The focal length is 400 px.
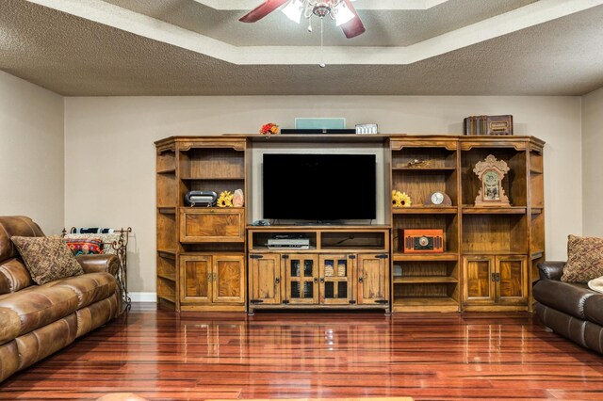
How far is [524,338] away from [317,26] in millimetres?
3290

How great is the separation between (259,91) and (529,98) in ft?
10.9

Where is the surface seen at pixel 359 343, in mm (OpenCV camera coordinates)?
(496, 1222, 3445)

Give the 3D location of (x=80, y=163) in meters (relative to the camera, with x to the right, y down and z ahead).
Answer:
(-2.76, -0.46, 5.02)

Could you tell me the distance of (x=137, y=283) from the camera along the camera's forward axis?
196 inches

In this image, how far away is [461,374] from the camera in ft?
9.13

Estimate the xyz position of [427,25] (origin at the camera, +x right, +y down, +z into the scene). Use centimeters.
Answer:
(108, -150, 346)

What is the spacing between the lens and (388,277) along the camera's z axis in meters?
4.45

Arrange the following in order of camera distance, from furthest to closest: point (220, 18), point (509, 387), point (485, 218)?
point (485, 218) > point (220, 18) > point (509, 387)

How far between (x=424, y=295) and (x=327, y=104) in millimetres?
2615

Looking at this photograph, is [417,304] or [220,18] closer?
[220,18]

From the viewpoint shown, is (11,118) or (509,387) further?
(11,118)

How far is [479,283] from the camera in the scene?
450cm

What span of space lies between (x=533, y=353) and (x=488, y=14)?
273 centimetres

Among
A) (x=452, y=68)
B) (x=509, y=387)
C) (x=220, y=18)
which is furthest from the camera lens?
(x=452, y=68)

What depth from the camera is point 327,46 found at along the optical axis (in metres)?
3.89

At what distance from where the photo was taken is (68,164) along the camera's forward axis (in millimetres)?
5020

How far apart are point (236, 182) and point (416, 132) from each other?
2303 mm

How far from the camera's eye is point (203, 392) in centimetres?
253

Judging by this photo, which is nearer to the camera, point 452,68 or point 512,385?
point 512,385

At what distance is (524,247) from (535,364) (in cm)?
193

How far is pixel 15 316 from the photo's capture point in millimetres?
2625

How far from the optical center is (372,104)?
16.4 ft
